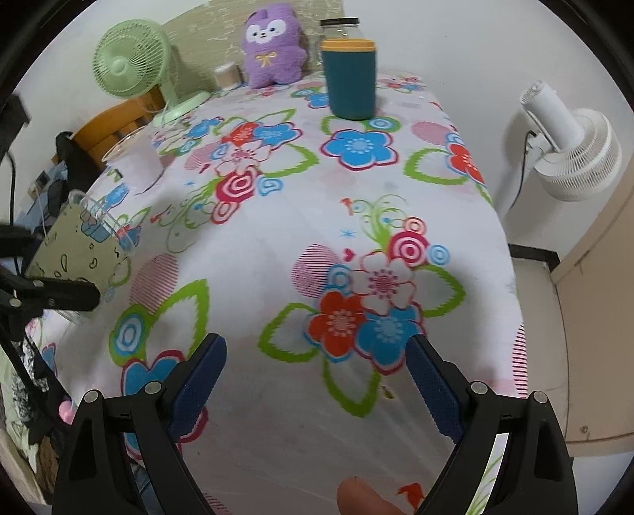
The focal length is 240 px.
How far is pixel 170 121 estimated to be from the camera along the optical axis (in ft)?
1.409

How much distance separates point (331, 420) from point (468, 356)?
0.276 feet

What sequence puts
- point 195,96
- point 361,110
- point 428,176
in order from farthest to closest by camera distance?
1. point 195,96
2. point 361,110
3. point 428,176

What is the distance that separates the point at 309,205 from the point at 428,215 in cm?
9.3

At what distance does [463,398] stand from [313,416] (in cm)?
7.8

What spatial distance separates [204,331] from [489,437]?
0.159 meters

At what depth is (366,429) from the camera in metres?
0.104

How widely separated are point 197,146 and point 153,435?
0.360 meters

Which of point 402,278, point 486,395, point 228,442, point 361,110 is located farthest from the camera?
point 361,110

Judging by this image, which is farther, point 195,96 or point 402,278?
point 195,96

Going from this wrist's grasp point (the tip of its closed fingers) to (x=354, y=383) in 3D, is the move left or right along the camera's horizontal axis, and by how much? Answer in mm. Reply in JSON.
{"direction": "right", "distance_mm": 19}

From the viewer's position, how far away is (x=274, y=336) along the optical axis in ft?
0.454

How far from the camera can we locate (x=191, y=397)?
0.234 ft

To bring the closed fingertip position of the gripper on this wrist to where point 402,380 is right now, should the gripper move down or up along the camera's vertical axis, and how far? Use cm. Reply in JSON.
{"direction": "down", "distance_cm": 2.2}

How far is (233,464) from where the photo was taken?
9.9 centimetres

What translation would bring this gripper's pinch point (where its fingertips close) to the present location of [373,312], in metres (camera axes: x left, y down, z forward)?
(-0.032, -0.012, 0.008)

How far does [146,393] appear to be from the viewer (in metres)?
0.060

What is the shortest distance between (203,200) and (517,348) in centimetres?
28.8

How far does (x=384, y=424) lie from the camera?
0.341 feet

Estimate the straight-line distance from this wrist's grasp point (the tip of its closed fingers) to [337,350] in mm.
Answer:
13

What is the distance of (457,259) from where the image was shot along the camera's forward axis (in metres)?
0.146

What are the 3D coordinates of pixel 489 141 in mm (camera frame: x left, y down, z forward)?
(-489, -363, 485)

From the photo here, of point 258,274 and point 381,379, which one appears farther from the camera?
point 258,274

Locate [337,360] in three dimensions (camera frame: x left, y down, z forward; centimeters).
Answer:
(-1.2, 4.9, 12.6)

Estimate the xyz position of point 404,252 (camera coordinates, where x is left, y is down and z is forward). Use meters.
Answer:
(-0.059, -0.012, 0.155)

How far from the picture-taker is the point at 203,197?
0.221 metres

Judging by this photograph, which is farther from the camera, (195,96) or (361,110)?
(195,96)
